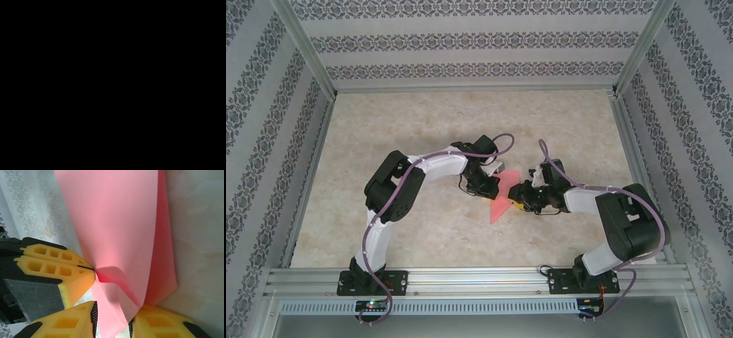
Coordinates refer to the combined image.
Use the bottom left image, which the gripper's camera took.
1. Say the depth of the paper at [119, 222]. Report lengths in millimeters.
84 mm.
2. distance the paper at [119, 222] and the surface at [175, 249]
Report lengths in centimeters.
3.7 cm.
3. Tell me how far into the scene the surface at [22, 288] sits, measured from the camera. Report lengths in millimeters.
95 mm.
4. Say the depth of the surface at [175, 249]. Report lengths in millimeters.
63 mm.
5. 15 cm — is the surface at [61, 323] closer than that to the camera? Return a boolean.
True
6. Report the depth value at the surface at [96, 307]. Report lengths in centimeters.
9.3 cm.
